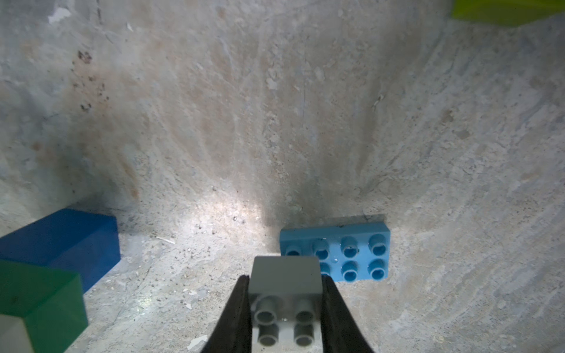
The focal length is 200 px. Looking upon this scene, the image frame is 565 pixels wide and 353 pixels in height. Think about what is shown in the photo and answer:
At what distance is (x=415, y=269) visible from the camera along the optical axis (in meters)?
0.131

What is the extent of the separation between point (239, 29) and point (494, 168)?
151 millimetres

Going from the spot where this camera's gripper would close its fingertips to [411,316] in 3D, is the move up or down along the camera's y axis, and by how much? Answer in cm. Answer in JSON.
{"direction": "down", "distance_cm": 4.5}

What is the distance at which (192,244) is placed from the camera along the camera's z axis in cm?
12.7

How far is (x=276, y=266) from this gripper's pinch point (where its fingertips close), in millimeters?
13

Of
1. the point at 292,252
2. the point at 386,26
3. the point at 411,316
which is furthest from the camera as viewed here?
the point at 411,316

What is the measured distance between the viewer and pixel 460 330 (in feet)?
0.484

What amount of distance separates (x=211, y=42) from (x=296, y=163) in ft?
0.223

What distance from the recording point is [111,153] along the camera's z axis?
0.110 meters

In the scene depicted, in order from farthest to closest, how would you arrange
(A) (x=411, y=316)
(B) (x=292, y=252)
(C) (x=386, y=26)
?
(A) (x=411, y=316), (B) (x=292, y=252), (C) (x=386, y=26)

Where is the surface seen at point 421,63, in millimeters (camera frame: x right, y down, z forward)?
(64, -49, 95)

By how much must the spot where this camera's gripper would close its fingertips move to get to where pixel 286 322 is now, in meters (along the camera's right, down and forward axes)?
(-0.001, 0.008, -0.011)

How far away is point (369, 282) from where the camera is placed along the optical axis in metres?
0.135

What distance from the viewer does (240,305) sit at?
76mm

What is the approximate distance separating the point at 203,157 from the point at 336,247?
90 mm

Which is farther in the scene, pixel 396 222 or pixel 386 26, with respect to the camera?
pixel 396 222

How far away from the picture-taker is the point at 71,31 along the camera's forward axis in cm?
9.2

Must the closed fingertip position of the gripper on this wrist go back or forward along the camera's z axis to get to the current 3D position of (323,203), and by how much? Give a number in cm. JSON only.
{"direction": "forward", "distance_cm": 2.2}

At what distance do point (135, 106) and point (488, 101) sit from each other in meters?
0.180

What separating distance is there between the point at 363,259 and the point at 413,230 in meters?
0.036

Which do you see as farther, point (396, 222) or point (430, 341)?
point (430, 341)

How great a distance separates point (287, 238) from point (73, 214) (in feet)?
0.419

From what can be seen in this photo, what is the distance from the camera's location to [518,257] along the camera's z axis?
12.8 cm

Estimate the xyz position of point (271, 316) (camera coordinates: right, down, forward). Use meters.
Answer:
(-0.007, 0.055, 0.082)

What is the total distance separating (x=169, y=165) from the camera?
111mm

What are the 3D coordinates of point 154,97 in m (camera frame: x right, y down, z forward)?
(-0.068, -0.036, 0.101)
